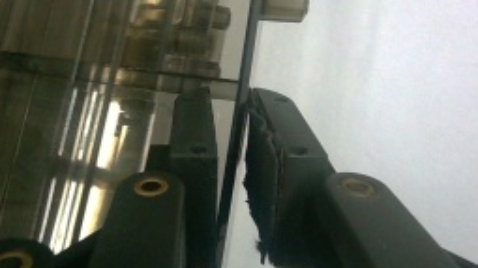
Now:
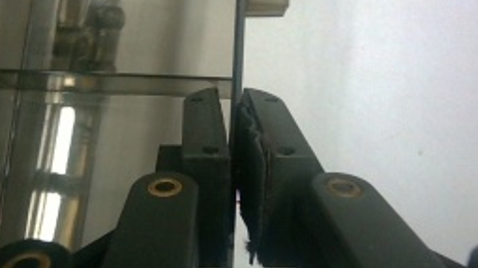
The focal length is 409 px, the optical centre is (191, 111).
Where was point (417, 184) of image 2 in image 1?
out of view
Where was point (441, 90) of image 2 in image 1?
out of view
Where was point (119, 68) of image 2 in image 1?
[223, 68]
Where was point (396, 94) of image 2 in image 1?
out of view
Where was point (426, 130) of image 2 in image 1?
out of view
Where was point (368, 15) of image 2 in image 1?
out of view
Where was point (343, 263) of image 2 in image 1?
on the gripper
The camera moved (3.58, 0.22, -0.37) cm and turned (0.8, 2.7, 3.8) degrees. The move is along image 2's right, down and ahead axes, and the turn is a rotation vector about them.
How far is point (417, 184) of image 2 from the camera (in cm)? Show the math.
Same point in image 1: out of view, so can't triangulate
Estimated depth: about 17.1 cm
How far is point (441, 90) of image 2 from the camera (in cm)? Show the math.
Same point in image 1: out of view, so can't triangulate
Estimated depth: about 17.8 cm
